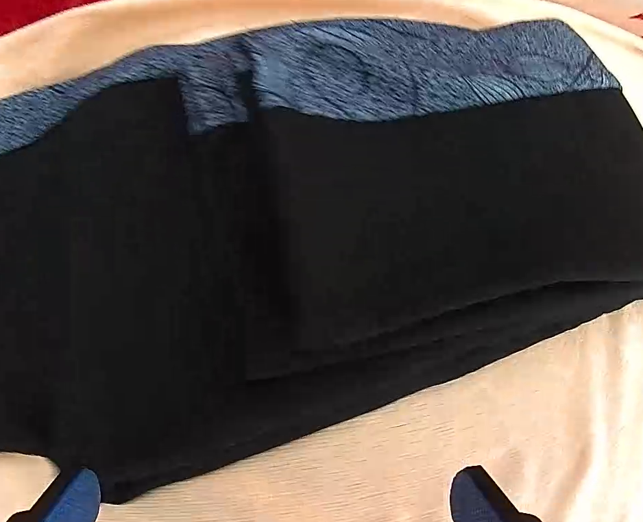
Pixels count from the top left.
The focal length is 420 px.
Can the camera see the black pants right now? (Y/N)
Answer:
Y
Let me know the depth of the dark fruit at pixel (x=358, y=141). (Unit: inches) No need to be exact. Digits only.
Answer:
not in frame
